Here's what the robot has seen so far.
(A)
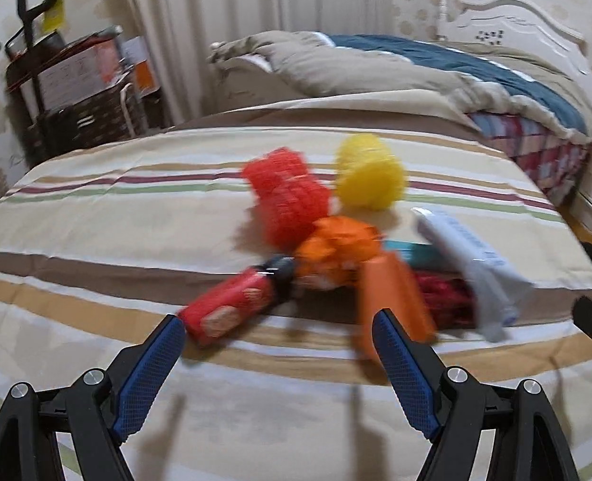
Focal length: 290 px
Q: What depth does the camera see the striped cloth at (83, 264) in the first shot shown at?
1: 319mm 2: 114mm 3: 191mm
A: 3
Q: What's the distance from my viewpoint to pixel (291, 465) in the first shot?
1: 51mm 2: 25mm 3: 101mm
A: 3
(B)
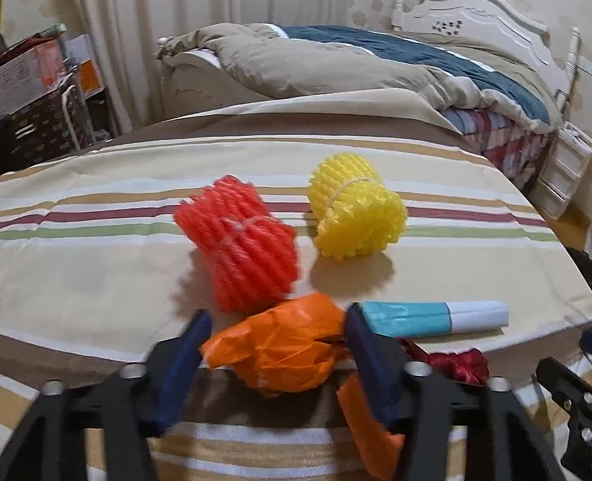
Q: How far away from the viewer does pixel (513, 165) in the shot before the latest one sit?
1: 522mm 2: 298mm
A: 2
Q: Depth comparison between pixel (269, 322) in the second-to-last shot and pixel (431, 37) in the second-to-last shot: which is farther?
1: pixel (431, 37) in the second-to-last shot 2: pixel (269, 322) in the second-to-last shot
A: 1
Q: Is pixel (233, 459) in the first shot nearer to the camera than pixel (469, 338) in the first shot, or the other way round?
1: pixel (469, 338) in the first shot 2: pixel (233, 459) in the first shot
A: 2
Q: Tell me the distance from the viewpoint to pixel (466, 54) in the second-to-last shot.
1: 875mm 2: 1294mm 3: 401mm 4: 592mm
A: 2
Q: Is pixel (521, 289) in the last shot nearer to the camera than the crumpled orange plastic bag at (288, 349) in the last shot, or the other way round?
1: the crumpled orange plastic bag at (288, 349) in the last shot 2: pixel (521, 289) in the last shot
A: 1
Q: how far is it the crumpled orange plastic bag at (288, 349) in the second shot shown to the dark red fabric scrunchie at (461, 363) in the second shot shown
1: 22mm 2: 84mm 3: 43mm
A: 2
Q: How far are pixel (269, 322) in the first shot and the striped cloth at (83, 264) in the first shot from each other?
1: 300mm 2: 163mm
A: 2
